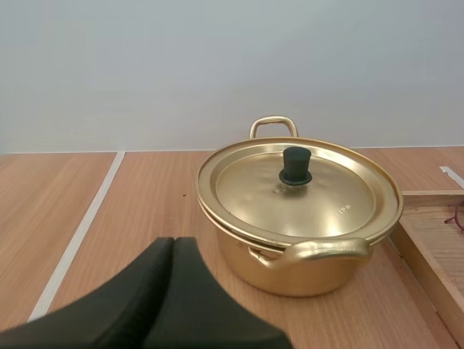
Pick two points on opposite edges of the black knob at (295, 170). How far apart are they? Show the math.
Real span ≈ 3.2 cm
Opposite edges: (295, 147), (295, 185)
Span in the image = 185 - 147 = 38 px
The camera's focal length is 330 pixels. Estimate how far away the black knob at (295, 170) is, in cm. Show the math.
Distance = focal length × real span / span in the image = 330 × 3.2 / 38 = 27.8 cm
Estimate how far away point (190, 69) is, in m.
0.442
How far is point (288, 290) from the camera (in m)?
0.257
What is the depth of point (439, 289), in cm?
24.9
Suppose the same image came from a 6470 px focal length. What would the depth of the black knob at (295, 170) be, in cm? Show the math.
Distance = focal length × real span / span in the image = 6470 × 3.2 / 38 = 544.8 cm
